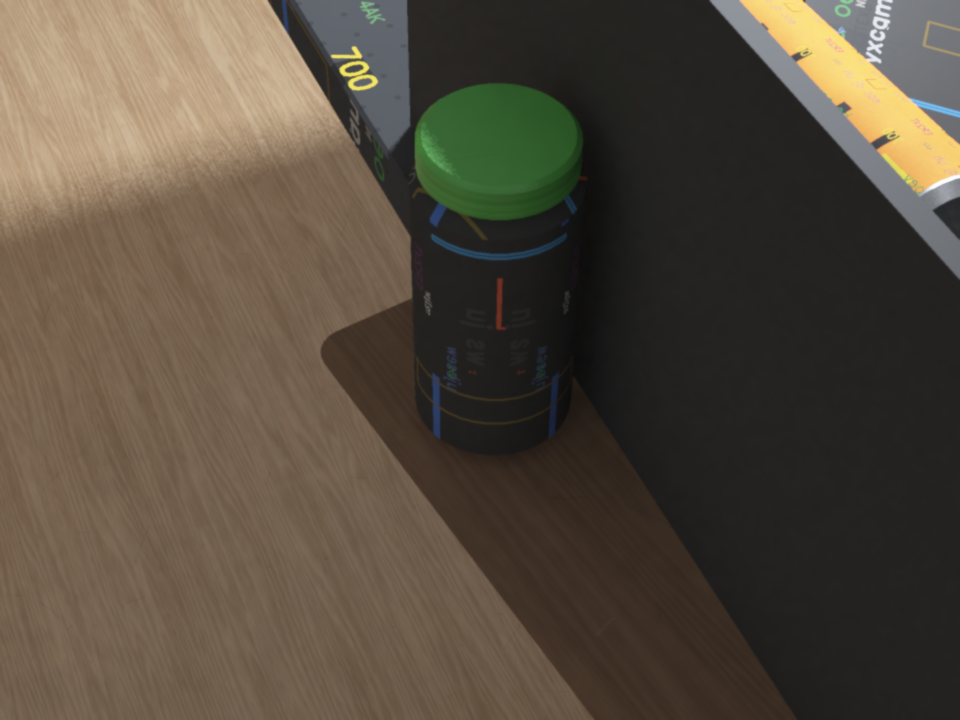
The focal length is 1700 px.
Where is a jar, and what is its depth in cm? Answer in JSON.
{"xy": [496, 265], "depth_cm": 56.3}
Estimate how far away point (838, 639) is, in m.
0.521
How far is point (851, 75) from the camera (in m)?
0.564
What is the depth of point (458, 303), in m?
0.581
